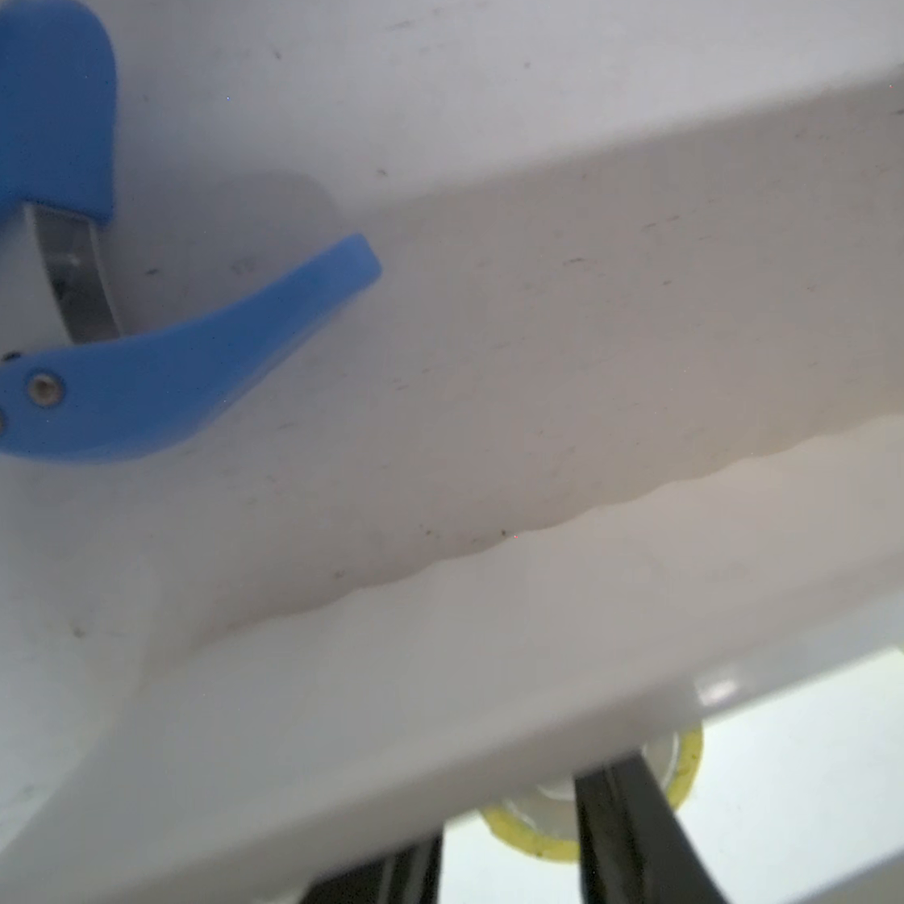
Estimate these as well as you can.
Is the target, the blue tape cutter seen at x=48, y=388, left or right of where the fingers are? left
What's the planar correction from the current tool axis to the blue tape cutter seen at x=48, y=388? 0.064 meters left / 0.057 meters up
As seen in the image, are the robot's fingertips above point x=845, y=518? no
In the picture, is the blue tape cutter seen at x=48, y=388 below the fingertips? no
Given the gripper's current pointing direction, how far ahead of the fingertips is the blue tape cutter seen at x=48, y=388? ~0.006 meters
